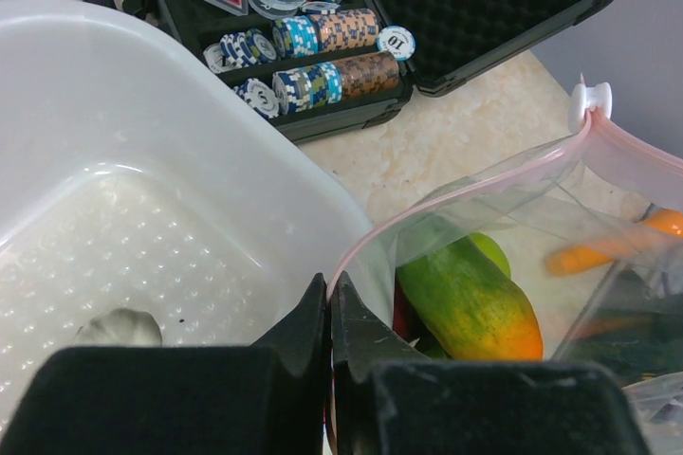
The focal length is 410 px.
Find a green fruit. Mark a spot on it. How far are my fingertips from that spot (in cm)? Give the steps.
Where the fingertips would meet: pixel (332, 281), depth ≈ 14.9 cm
Green fruit: pixel (471, 305), depth ≈ 22.5 cm
Ahead = object depth - fingertip depth = 22.5 - 14.9 = 7.6 cm
Right of the fingertips ≈ 7.7 cm
Down from the fingertips ≈ 2.4 cm
Distance = sqrt(ahead^2 + right^2 + down^2) = sqrt(7.6^2 + 7.7^2 + 2.4^2) = 11.1 cm
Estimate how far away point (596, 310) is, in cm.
46.9
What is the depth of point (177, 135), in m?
0.296
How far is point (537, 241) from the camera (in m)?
0.482
